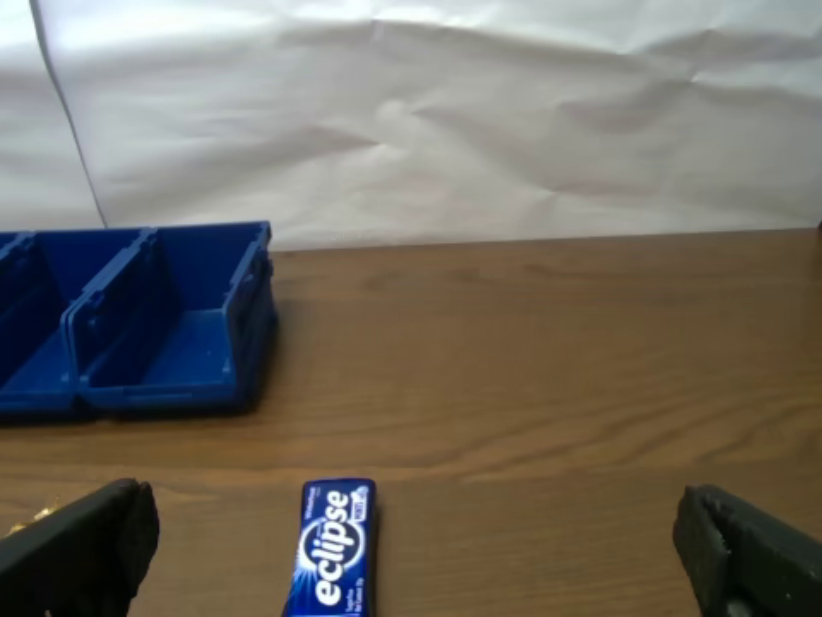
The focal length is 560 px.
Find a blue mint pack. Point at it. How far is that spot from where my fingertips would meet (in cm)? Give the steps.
Where the fingertips would meet: pixel (423, 486), depth ≈ 9.9 cm
Blue mint pack: pixel (339, 525), depth ≈ 27.1 cm
Ahead = object depth - fingertip depth = 27.1 - 9.9 = 17.2 cm
Right of the fingertips ≈ -4.0 cm
Down from the fingertips ≈ 7.2 cm
Total distance = sqrt(ahead^2 + right^2 + down^2) = sqrt(17.2^2 + (-4.0)^2 + 7.2^2) = 19.1 cm
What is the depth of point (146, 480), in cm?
33.2
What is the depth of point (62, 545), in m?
0.072
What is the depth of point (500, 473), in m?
0.333
